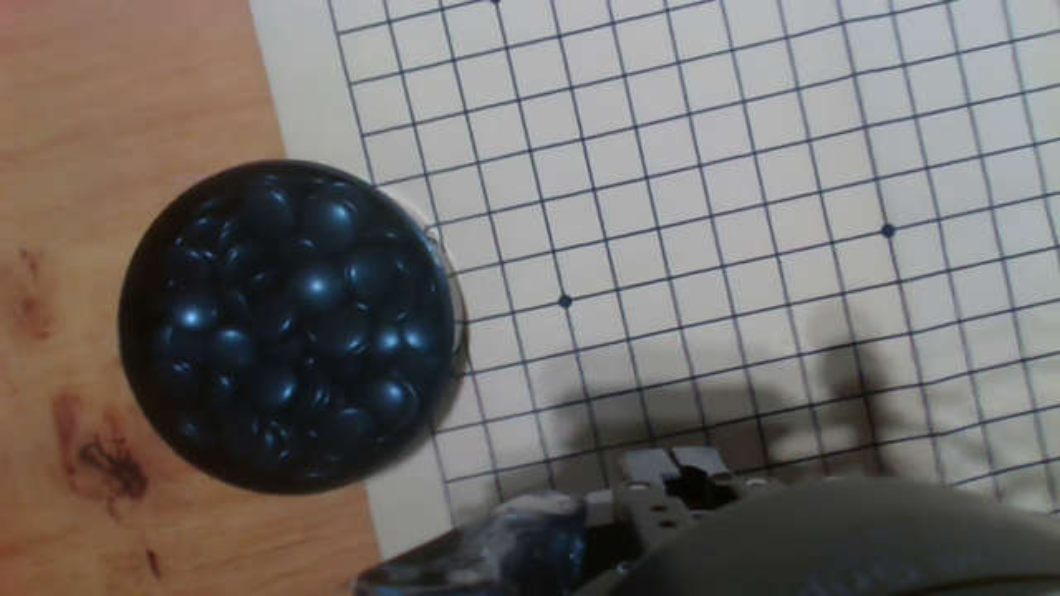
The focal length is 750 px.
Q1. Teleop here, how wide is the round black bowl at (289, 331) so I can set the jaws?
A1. Side to side, the width of the round black bowl at (289, 331) is about 13.0 centimetres.

